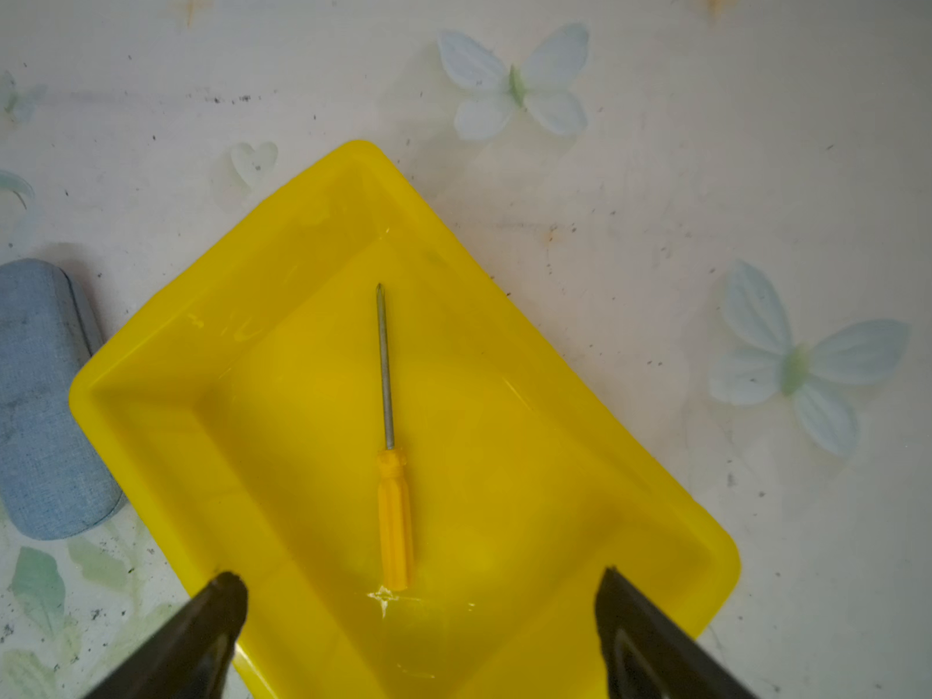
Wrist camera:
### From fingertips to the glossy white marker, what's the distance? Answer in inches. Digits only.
Not visible

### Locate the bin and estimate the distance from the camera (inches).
<535, 483>, 8.7 in

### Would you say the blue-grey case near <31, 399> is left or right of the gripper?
left

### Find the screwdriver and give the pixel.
<392, 483>

